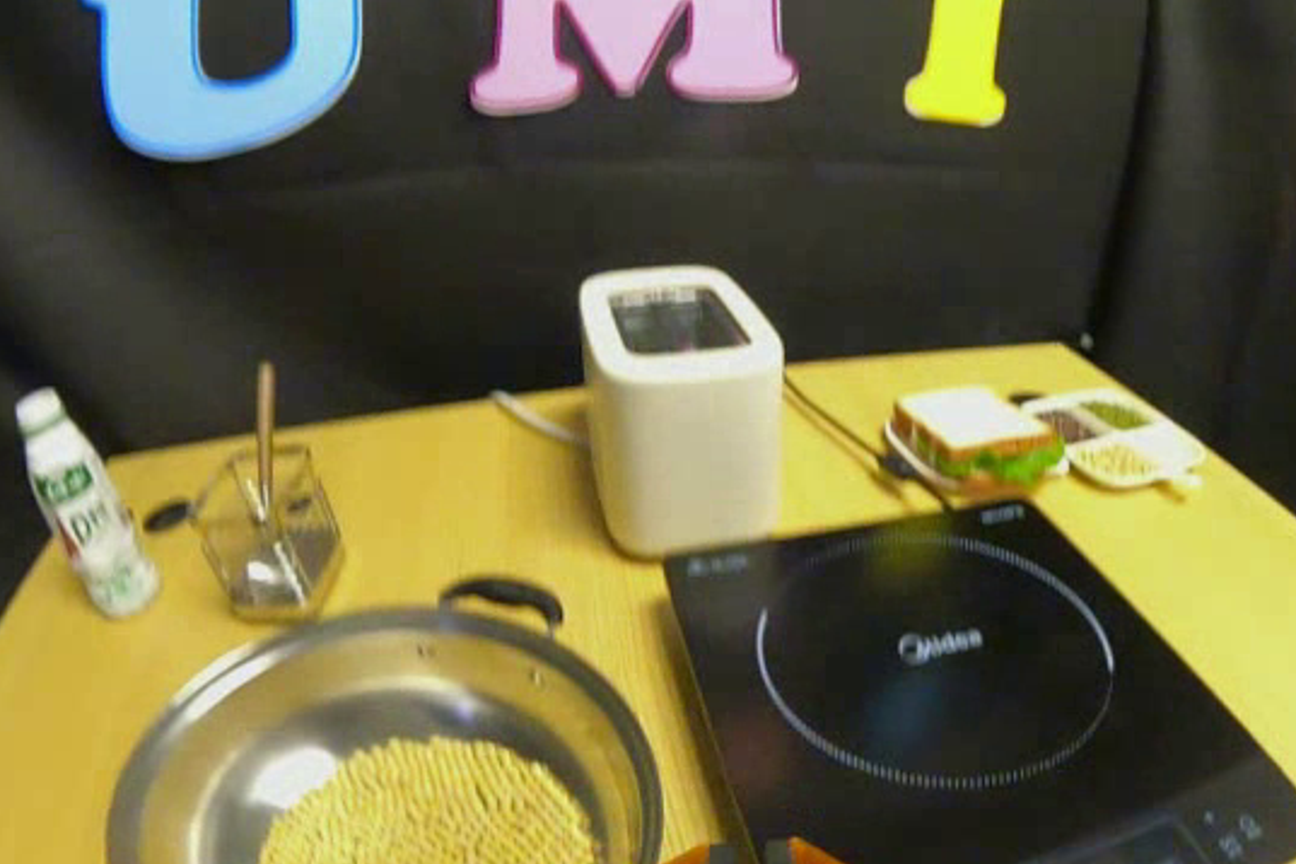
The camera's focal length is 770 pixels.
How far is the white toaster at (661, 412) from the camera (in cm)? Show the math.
Actual span: about 12.9 cm
Edge pixels: (586, 418), (784, 403)
Apparent span = sqrt((784 - 586)^2 + (418 - 403)^2) = 199 px
Depth = focal length * actual span / apparent span = 770 * 12.9 / 199 = 49.9 cm
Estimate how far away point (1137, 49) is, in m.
0.819
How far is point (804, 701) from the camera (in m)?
0.367
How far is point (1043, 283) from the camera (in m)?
1.017
